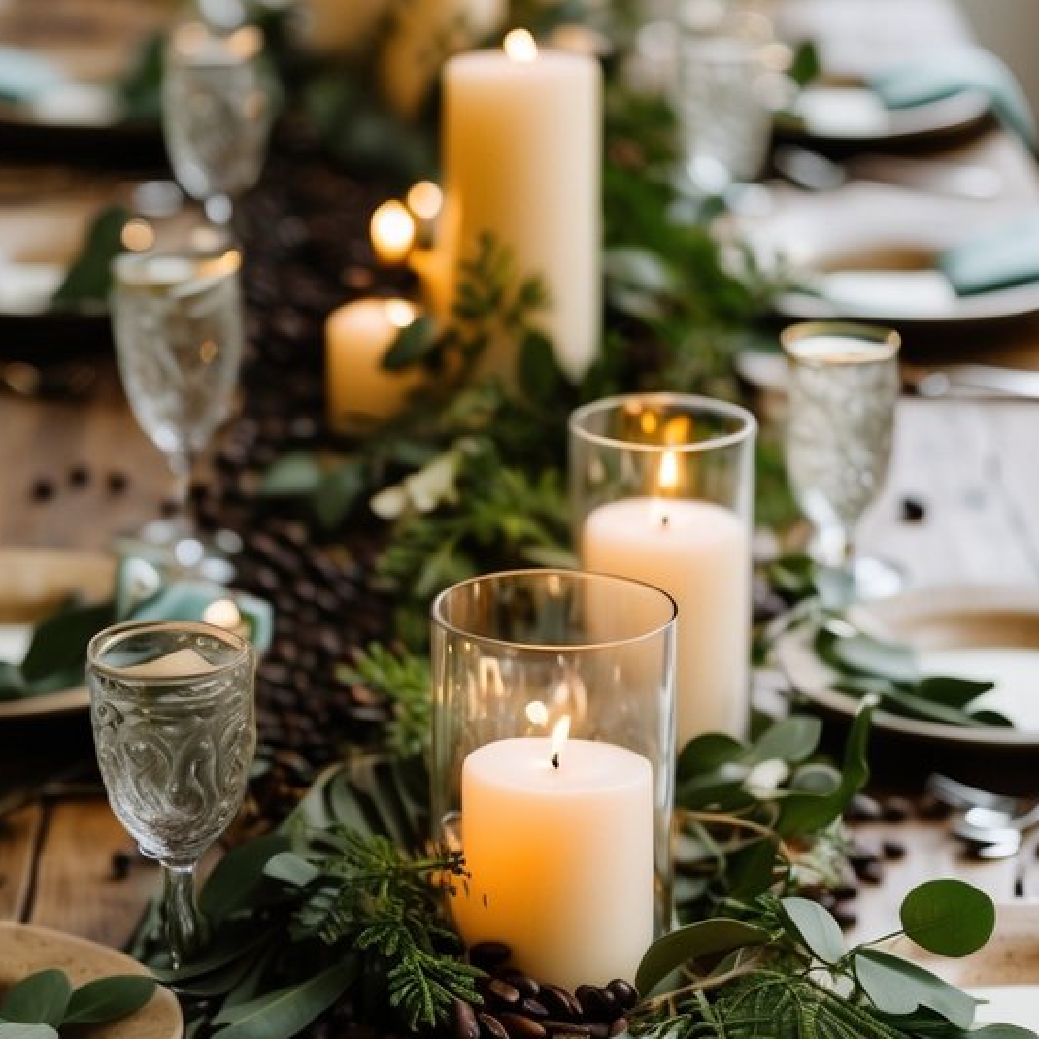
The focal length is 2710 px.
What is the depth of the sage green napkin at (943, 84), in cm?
274.0
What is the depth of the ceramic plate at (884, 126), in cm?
269.5
